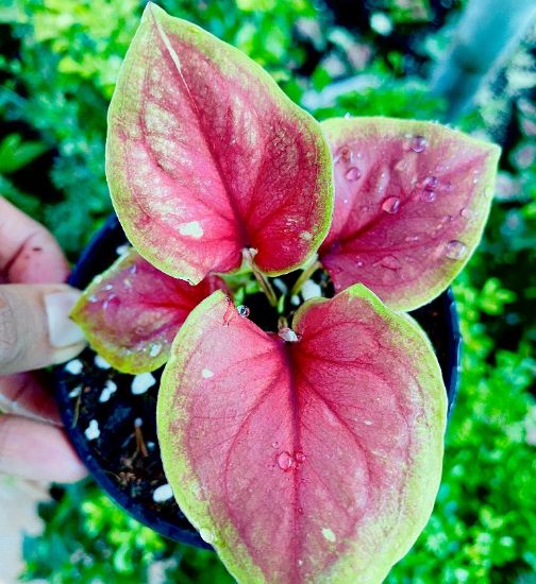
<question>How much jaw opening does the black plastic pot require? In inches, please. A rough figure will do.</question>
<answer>4</answer>
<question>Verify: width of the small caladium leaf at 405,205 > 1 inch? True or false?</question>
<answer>true</answer>
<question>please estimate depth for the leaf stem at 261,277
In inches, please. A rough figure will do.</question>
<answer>8</answer>
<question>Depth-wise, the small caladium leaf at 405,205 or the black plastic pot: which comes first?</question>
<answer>small caladium leaf</answer>
